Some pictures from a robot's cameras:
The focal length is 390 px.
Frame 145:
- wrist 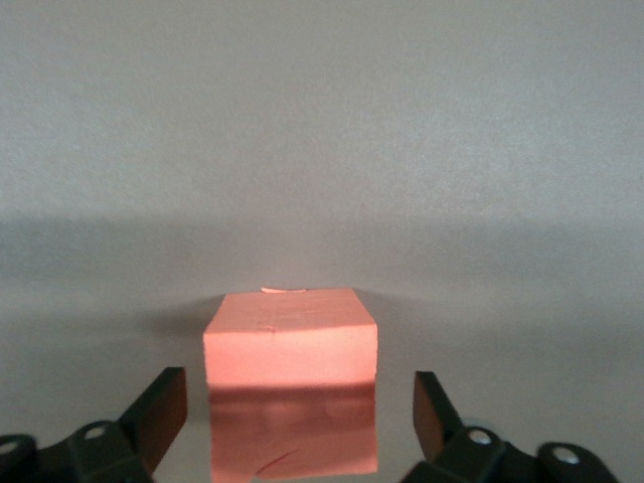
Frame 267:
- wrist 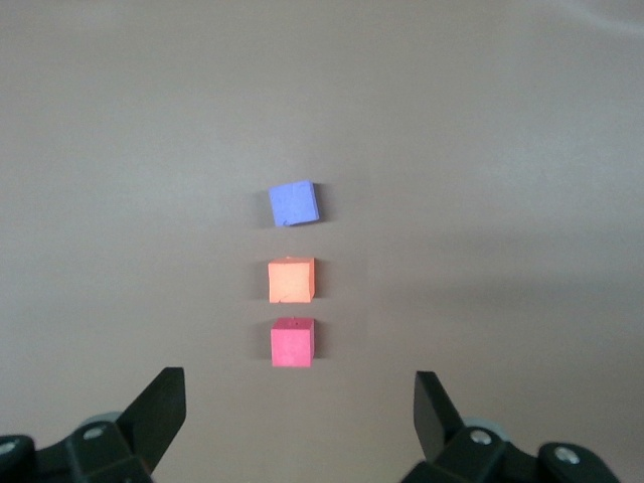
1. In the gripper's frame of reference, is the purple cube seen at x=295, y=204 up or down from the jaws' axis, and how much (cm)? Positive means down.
-8.8
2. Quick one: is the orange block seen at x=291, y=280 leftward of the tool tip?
yep
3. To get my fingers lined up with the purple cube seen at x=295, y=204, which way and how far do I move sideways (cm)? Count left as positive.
3.4
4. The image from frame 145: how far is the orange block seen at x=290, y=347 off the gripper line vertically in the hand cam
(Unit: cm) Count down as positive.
-2.9
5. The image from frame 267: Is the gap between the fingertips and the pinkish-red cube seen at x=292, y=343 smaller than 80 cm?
yep
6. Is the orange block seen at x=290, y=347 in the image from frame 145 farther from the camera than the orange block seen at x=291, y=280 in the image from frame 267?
nope
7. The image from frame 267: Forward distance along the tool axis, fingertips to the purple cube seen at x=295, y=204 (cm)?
41.8
